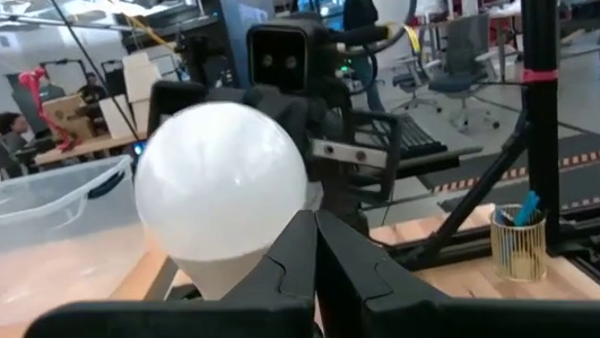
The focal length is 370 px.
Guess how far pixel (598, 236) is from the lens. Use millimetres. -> 685 mm
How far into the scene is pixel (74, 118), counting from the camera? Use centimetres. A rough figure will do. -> 239 cm
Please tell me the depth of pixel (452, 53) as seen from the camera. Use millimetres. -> 4002 mm
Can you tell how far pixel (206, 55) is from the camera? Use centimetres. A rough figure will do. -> 105 cm
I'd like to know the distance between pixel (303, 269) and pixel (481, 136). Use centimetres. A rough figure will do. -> 389 cm
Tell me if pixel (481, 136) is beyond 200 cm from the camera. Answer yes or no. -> yes
